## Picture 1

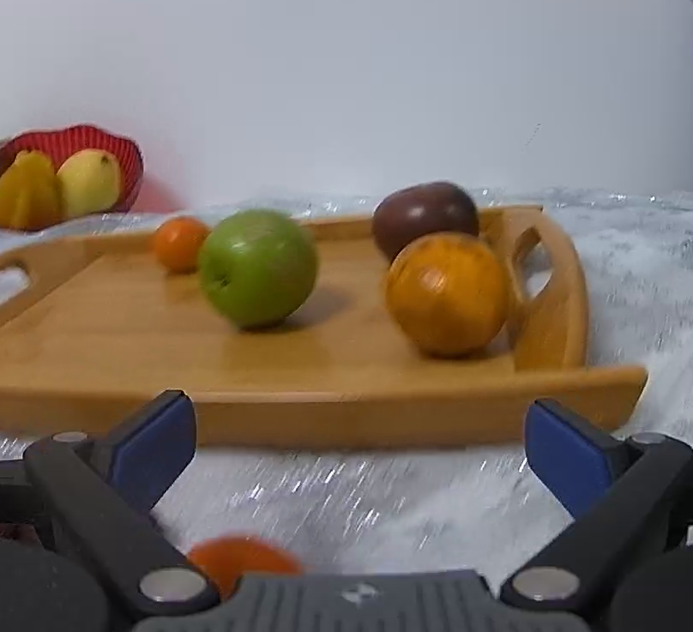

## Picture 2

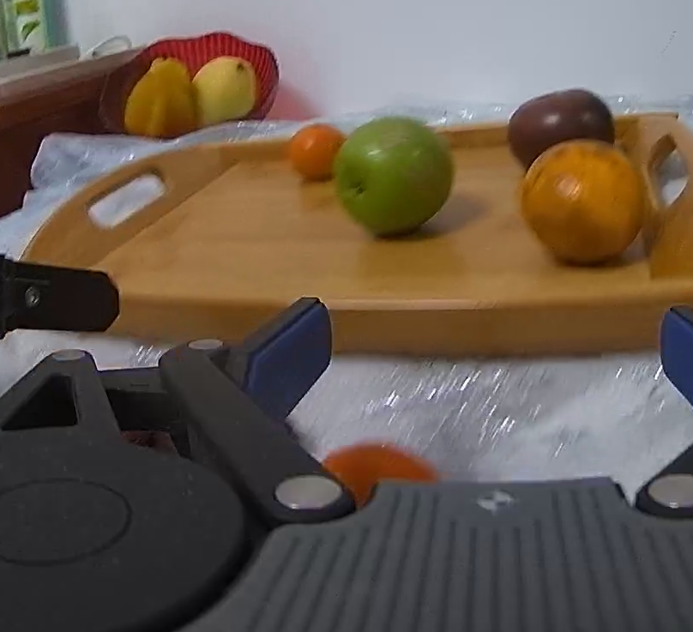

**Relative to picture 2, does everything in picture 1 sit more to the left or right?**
left

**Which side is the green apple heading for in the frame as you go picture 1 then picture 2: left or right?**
right

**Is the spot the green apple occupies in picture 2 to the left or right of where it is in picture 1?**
right

